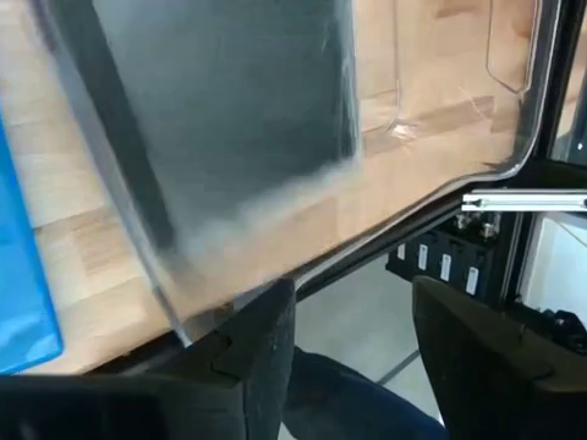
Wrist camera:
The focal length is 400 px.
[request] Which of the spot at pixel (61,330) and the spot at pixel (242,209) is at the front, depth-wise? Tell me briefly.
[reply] Should be the spot at pixel (61,330).
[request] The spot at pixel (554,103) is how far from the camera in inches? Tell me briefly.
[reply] 18.6 inches or so.
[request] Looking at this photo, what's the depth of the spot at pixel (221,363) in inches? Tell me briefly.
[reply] Its depth is about 2.4 inches.
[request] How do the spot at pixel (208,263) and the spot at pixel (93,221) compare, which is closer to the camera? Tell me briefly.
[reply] The spot at pixel (93,221) is in front.
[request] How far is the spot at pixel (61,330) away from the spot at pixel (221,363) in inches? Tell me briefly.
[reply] The distance is about 7.7 inches.
